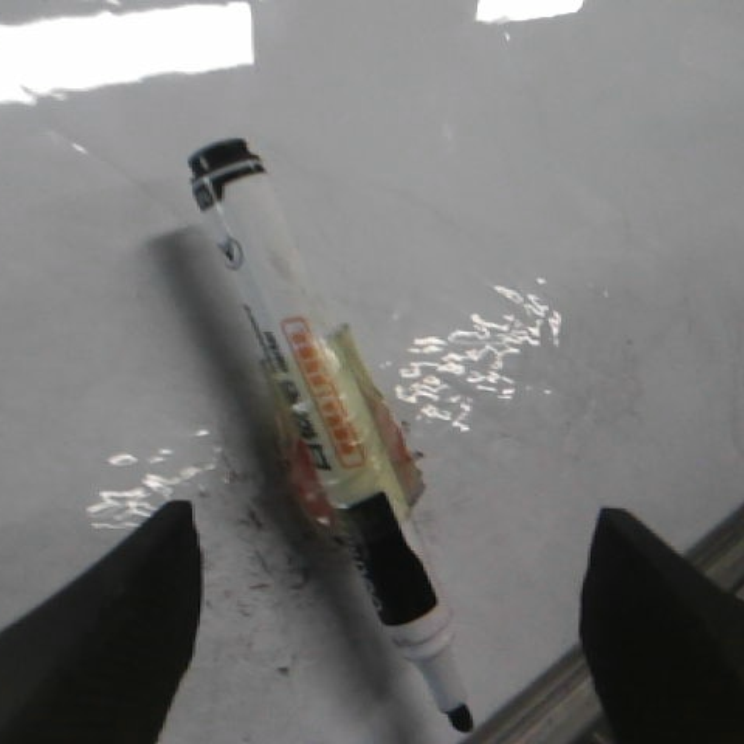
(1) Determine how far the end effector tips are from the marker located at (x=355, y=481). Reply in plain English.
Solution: From the fingertips, the distance to the marker located at (x=355, y=481) comes to 3.1 cm.
